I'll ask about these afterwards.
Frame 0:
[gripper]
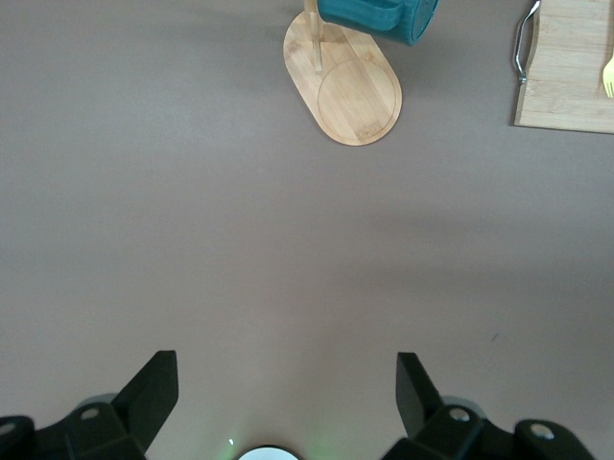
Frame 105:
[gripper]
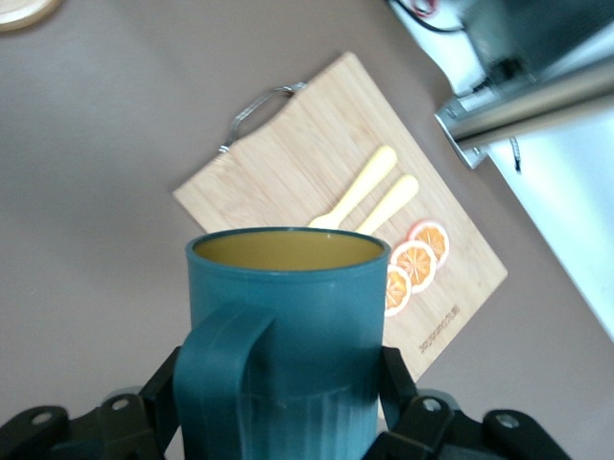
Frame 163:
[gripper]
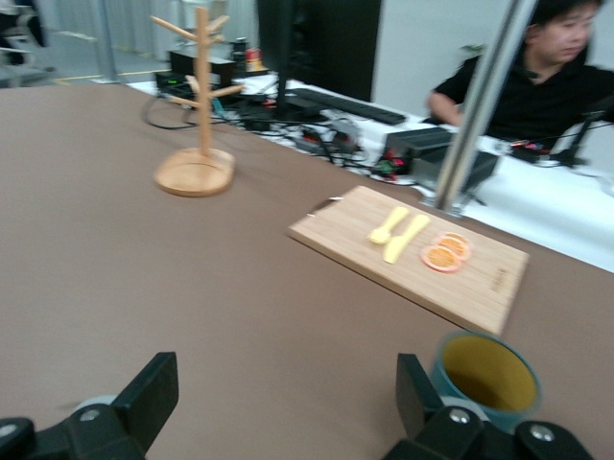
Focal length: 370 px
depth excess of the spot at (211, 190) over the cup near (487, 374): 34 centimetres
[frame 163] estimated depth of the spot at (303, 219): 65 centimetres
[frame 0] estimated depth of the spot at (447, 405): 11 centimetres
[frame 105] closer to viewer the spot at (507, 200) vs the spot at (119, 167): the spot at (119, 167)
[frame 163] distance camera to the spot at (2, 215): 55 centimetres
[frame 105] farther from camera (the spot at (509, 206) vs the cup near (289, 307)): the spot at (509, 206)
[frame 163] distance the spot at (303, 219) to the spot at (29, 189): 47 centimetres
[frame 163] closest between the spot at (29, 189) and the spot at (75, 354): the spot at (75, 354)
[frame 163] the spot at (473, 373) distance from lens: 35 centimetres
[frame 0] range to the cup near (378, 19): 32 centimetres
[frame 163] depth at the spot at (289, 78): 115 centimetres
